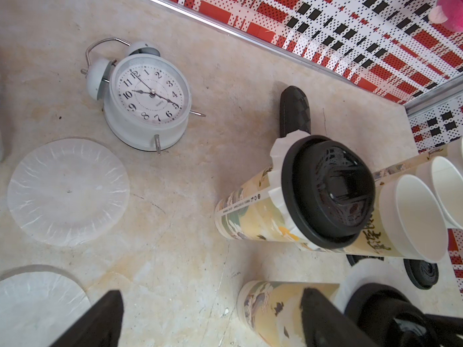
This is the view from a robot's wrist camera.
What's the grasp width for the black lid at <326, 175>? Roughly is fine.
I'd say 3 inches.

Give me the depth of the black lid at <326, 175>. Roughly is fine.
7 inches, roughly.

